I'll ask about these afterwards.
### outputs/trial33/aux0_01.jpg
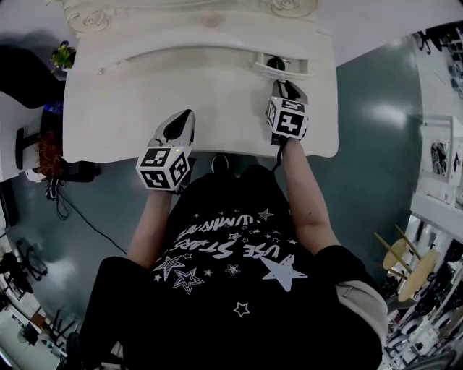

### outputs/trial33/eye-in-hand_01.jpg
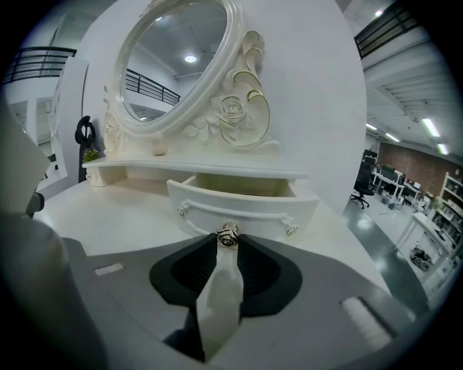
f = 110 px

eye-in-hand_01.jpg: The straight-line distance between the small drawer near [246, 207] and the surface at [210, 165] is 2.9in.
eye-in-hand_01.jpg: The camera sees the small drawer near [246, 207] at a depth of 4.2in.
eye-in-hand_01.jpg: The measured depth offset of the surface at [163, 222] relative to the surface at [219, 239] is 2.2in.
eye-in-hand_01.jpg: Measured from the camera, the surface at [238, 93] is 8.0in away.
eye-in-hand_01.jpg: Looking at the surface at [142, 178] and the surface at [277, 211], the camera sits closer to the surface at [277, 211].
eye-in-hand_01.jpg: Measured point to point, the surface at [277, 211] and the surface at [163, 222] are 7.0in apart.
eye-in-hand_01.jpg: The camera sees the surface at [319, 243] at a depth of 5.0in.
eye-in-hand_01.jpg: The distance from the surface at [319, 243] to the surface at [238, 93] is 12.8in.
